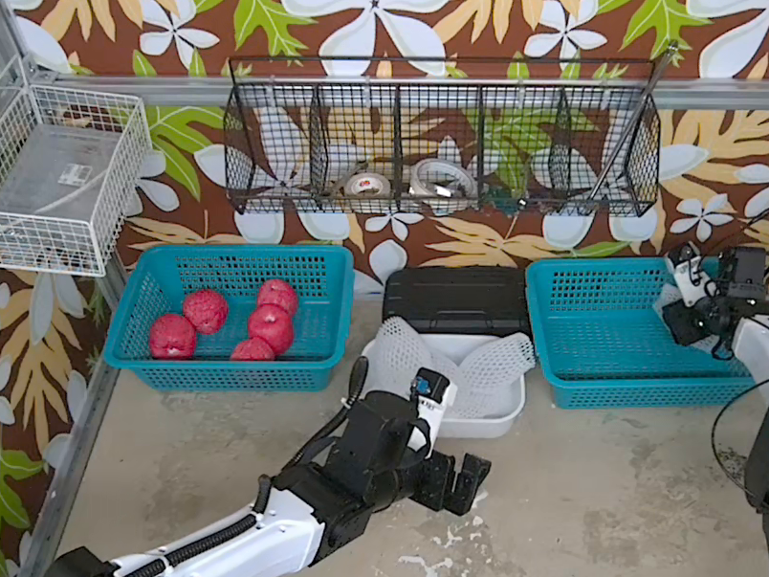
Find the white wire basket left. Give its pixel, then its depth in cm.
(41, 181), 86.6 cm
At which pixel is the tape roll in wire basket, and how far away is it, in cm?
(360, 184), 97.8 cm
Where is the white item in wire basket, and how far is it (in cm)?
(427, 173), 100.8 cm
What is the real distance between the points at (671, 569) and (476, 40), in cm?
74.1
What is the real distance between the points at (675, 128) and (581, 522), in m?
0.582
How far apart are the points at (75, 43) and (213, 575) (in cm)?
76.7
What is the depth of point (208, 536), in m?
0.536
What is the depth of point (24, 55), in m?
0.918
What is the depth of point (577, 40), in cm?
91.2
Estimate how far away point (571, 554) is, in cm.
93.2
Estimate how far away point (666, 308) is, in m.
1.075
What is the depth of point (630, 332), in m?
1.182
